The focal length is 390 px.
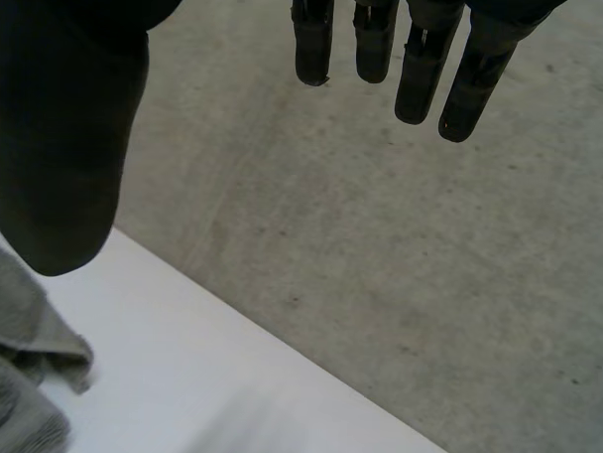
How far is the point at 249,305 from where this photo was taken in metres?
0.717

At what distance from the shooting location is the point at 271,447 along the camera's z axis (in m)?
0.472

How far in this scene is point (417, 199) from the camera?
2.087 feet

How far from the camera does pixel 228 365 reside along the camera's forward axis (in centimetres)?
56.1

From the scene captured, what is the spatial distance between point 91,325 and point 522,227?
2.050 feet

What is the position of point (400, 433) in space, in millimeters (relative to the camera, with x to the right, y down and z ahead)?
(158, 332, 630)

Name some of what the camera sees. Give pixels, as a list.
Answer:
- towel (18, 362)

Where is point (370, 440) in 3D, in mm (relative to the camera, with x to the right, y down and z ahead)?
(101, 313, 576)

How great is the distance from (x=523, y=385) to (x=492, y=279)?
0.174 metres

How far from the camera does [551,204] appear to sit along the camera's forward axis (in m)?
0.591

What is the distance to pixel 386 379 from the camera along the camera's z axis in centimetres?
66.8

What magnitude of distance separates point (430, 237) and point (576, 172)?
9.07 inches

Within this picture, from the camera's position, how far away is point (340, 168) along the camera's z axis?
66.1cm

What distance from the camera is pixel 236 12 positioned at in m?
0.683

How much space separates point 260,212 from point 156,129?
10.26 inches
